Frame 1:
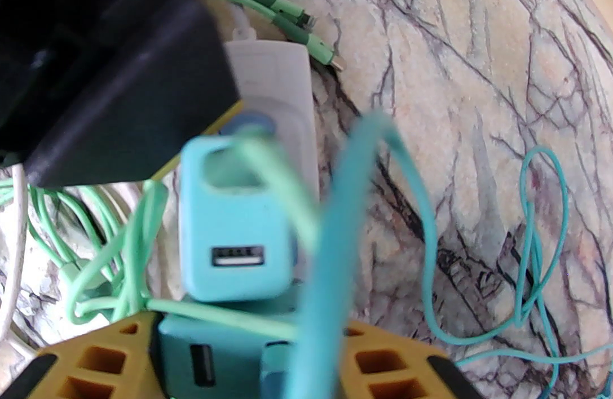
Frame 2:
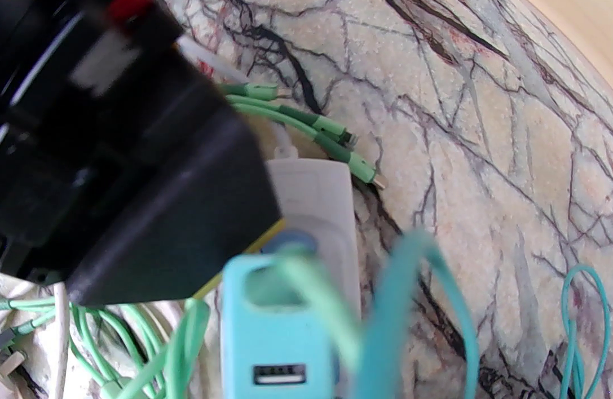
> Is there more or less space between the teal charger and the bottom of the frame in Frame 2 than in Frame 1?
less
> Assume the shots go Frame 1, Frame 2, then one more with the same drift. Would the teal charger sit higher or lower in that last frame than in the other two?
lower
